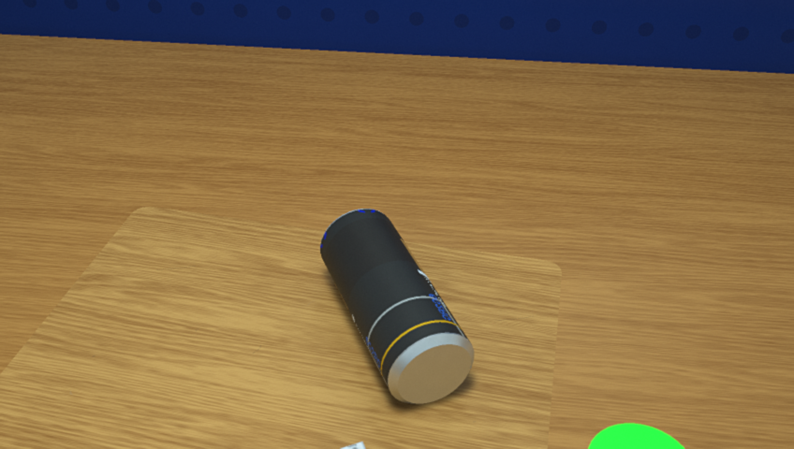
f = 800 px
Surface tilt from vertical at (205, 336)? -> 90 deg
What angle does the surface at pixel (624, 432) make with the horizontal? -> 0 deg
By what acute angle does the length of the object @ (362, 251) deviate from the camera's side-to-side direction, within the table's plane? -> 68 deg
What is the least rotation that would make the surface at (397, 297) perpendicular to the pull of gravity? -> 14 deg
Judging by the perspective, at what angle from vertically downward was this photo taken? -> 53 deg
